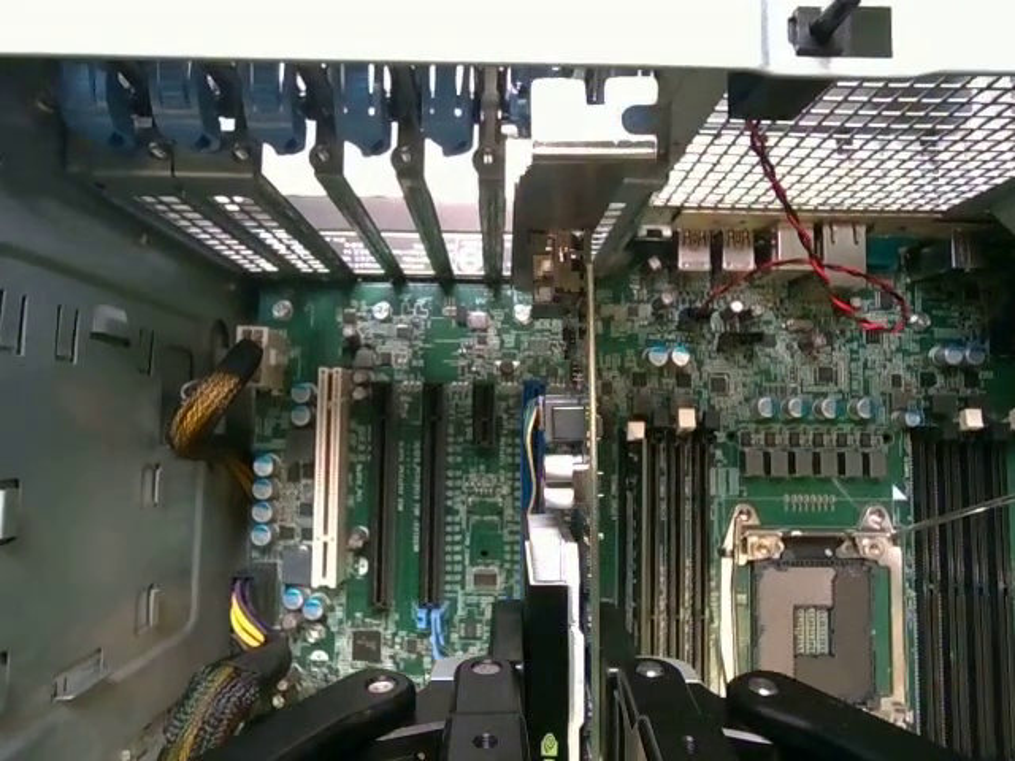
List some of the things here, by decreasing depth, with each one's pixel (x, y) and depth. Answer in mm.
- green motherboard: [760, 455], 254 mm
- blue plastic clip: [436, 638], 248 mm
- blue plastic clip: [422, 614], 241 mm
- blue plastic clip: [449, 114], 143 mm
- blue plastic clip: [363, 116], 141 mm
- blue plastic clip: [94, 103], 139 mm
- blue plastic clip: [270, 94], 139 mm
- blue plastic clip: [183, 99], 138 mm

